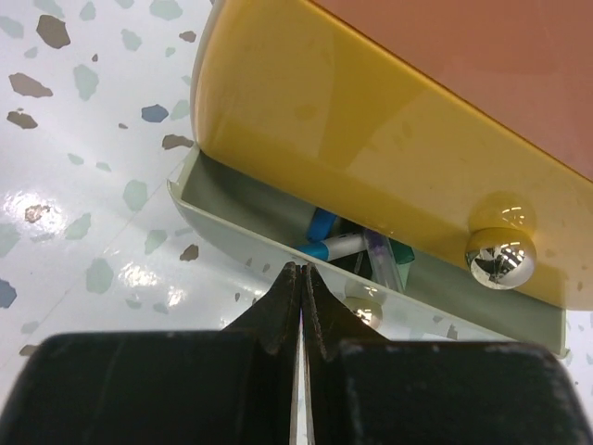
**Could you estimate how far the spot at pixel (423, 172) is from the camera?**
Around 12.4 centimetres.

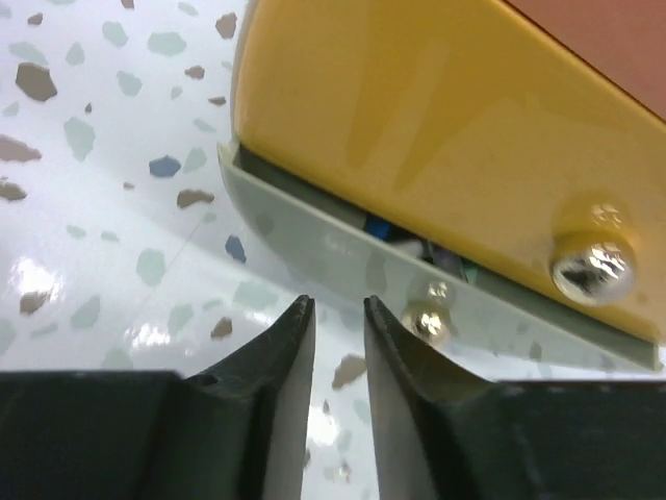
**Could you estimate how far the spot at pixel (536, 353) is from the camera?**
Around 19.4 centimetres.

